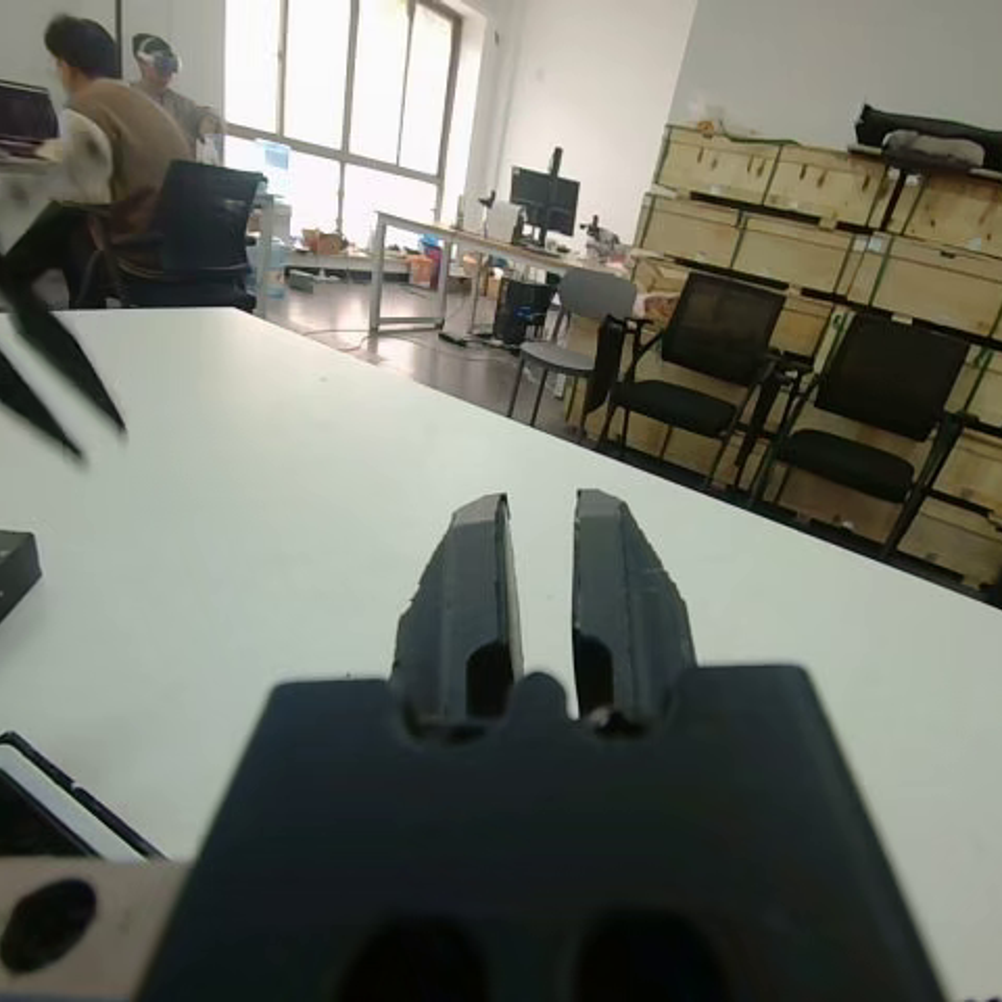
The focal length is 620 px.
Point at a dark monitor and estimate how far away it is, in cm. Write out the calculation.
Location: (3, 113)
Endpoints: (0, 141), (6, 83)
Size in the image = √((6 − 0)² + (141 − 83)²) = 58 px
Physical size ≈ 19.5 cm
Depth = focal length × physical size ÷ size in the image = 620 × 19.5 ÷ 58 = 208.4 cm
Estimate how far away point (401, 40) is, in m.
4.653
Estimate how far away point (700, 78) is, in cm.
305.0
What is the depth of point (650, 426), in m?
3.031
